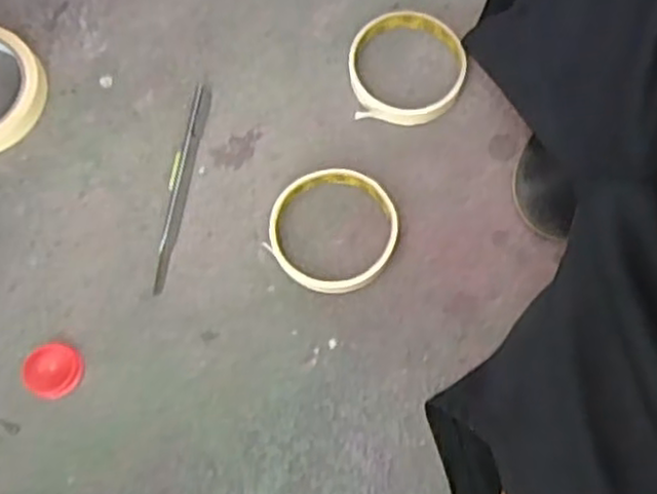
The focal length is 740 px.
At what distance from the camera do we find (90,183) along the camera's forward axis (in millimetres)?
533

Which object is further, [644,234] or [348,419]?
[348,419]

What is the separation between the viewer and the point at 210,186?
0.524 m

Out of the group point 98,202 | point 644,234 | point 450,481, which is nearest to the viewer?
point 644,234

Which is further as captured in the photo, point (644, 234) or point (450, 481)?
point (450, 481)

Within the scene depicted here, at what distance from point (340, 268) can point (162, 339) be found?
12.5 centimetres

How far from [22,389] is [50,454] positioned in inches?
1.79

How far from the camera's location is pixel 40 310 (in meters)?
0.507

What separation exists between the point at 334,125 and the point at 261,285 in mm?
127

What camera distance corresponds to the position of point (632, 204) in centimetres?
34.6

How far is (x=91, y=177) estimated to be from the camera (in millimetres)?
534

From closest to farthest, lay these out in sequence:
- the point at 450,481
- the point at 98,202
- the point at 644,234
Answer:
the point at 644,234 < the point at 450,481 < the point at 98,202

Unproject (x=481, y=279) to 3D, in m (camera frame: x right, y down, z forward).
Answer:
(0.105, 0.022, 0.497)

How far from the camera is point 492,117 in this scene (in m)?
0.524

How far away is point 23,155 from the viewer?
54.1cm

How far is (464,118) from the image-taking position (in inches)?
20.66

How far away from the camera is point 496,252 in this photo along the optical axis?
50.2cm

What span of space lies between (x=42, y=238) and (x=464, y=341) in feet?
0.974

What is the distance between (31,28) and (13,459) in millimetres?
308

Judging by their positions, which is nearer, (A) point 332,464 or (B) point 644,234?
(B) point 644,234

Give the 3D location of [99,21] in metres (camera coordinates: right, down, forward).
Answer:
(-0.173, -0.171, 0.561)

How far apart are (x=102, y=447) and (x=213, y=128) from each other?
0.736 ft

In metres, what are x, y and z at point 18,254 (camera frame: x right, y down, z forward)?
(-0.211, 0.004, 0.522)
